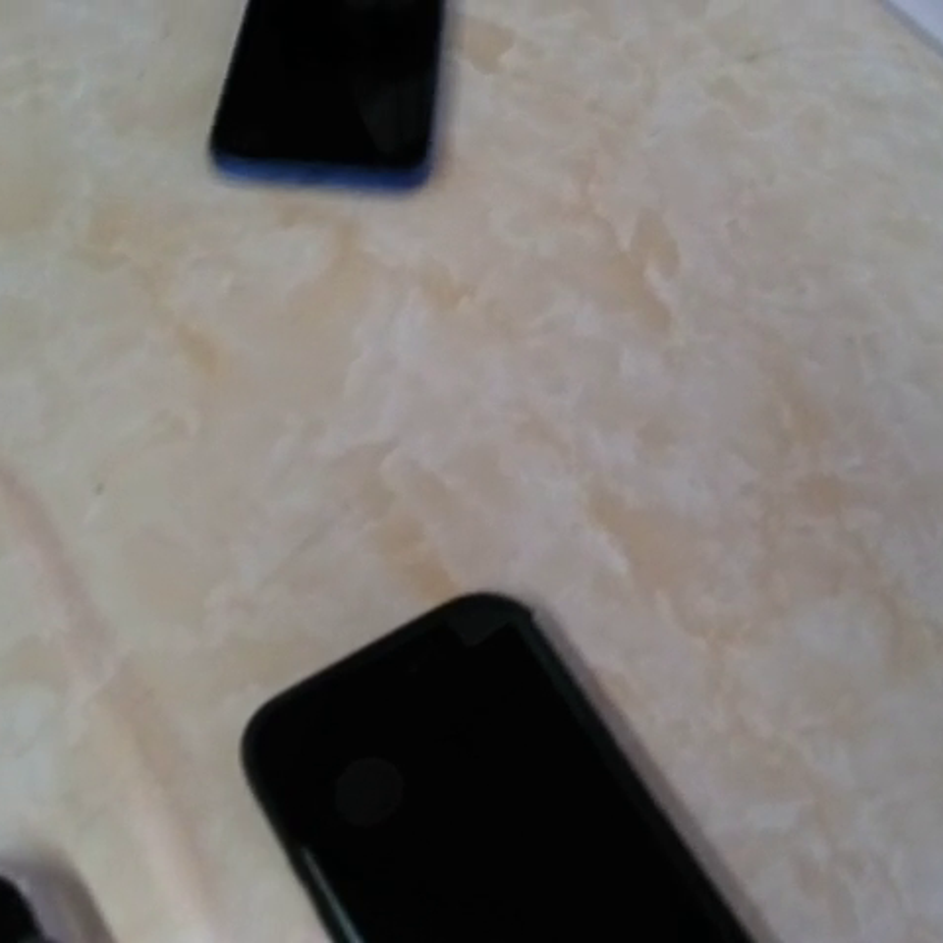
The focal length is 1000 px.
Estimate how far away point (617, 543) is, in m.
0.263
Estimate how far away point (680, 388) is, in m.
0.291
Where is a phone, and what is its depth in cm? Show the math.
Position in the image: (331, 87)
Edges: (227, 83), (435, 95)
Size in the image = √((435 − 227)² + (95 − 83)²) = 208 px
Real size ≈ 7.1 cm
Depth = focal length × real size ÷ size in the image = 1000 × 7.1 ÷ 208 = 34.1 cm
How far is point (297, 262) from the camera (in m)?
0.290
